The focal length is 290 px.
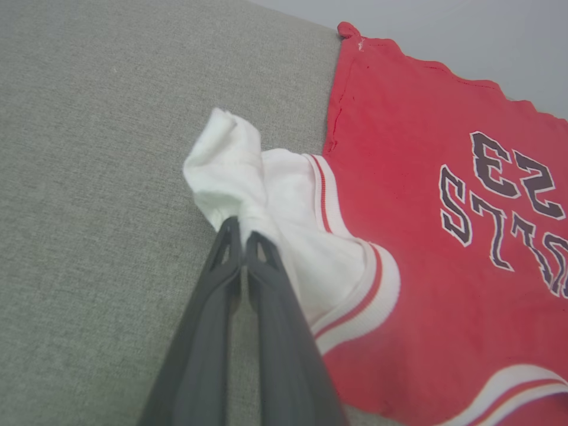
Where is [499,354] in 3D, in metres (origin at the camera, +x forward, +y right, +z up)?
(0.177, 0.125, -0.083)

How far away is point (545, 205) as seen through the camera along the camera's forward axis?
10.67 inches

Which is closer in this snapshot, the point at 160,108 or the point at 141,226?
the point at 141,226

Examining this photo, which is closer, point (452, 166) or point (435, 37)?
point (452, 166)

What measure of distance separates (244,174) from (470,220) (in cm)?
19.6

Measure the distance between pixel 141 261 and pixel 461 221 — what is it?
0.714 ft

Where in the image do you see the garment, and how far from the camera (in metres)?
(473, 284), 0.196 metres

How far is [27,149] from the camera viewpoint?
0.154 m

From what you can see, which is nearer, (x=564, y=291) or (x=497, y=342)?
(x=497, y=342)

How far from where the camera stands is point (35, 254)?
0.432ft

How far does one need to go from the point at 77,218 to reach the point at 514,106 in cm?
49.6

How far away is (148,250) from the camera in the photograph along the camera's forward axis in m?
0.149

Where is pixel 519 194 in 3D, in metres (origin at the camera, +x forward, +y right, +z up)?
(0.267, 0.207, 0.017)

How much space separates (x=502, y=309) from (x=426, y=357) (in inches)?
2.92

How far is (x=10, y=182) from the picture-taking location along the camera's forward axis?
0.468ft

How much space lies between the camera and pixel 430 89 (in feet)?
1.103

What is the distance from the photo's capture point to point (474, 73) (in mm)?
577

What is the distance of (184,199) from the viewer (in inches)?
6.63
